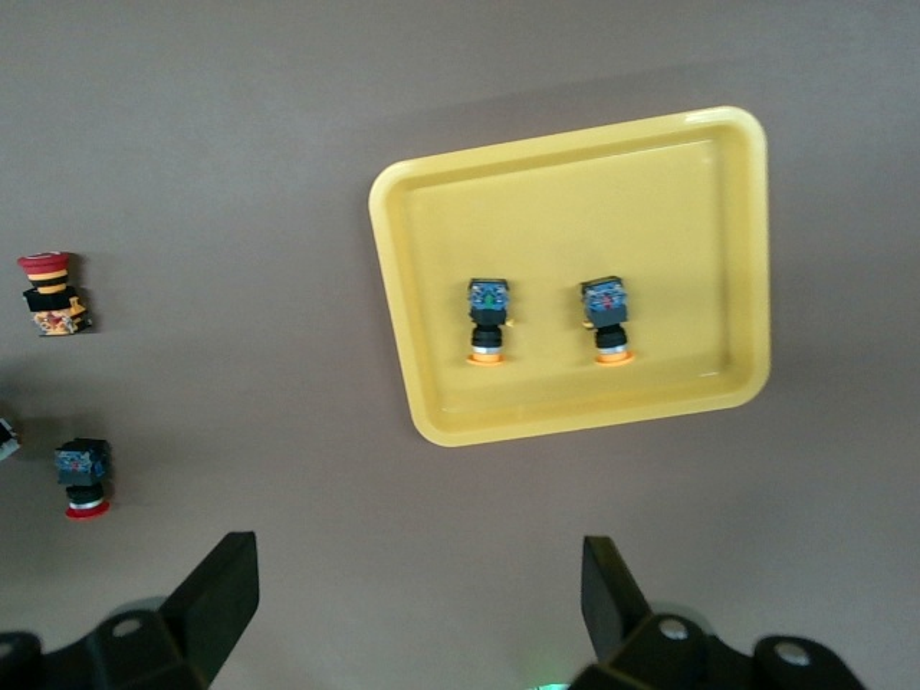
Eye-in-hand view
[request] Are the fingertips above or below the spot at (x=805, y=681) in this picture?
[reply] Above.
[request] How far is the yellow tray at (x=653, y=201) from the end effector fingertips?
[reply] 423 millimeters.
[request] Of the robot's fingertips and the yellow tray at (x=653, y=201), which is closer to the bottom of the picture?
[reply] The robot's fingertips.
